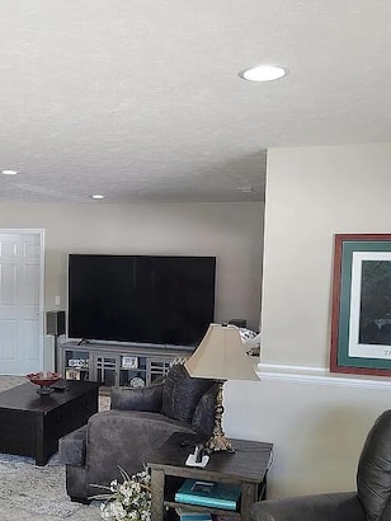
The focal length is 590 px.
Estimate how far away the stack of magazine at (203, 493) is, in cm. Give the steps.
Opposite edges: (177, 489), (240, 498)
Real size ≈ 32.4 cm
Size in pixels = √((240 − 177)² + (498 − 489)²) = 64 px
Distance = focal length × real size ÷ size in pixels = 590 × 32.4 ÷ 64 = 298.7 cm
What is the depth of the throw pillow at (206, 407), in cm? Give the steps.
Opposite edges: (214, 382), (198, 434)
Real size ≈ 33.7 cm
Size in pixels = √((214 − 198)² + (434 − 382)²) = 54 px
Distance = focal length × real size ÷ size in pixels = 590 × 33.7 ÷ 54 = 368.2 cm
